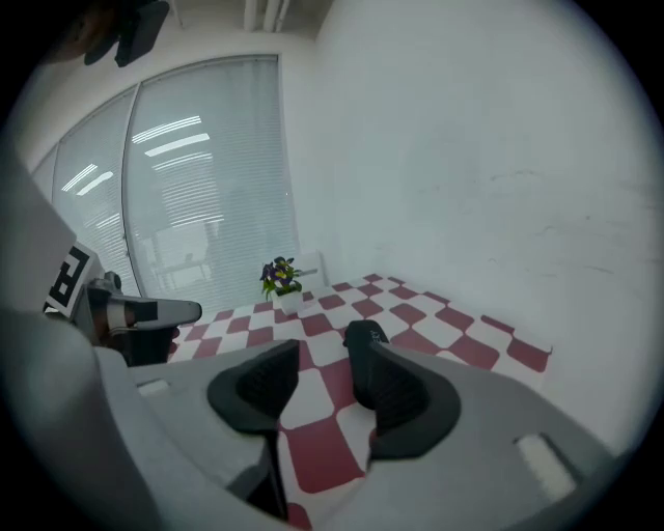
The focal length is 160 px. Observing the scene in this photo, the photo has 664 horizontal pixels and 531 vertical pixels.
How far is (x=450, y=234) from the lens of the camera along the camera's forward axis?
344 mm

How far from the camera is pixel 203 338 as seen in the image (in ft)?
1.03

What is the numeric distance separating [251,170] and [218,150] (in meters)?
0.23

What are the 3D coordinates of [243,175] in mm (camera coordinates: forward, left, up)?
(727, 495, 495)

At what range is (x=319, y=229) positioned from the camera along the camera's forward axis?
92.1 cm

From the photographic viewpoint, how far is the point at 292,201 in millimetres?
853

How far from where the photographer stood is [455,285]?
13.86 inches

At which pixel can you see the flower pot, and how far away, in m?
(279,279), 0.372 m

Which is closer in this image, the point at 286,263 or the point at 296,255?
the point at 286,263

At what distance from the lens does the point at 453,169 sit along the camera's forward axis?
11.27 inches

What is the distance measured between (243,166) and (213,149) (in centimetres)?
21.3

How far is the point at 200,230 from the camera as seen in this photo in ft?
2.31

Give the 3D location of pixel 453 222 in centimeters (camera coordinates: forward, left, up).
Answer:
(32.8, -30.0, 10.7)

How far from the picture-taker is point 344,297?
0.47m

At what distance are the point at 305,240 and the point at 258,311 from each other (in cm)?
55.6

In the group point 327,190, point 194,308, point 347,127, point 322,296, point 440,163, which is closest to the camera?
point 194,308

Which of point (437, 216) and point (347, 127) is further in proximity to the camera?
point (347, 127)

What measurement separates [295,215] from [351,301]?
25.01 inches
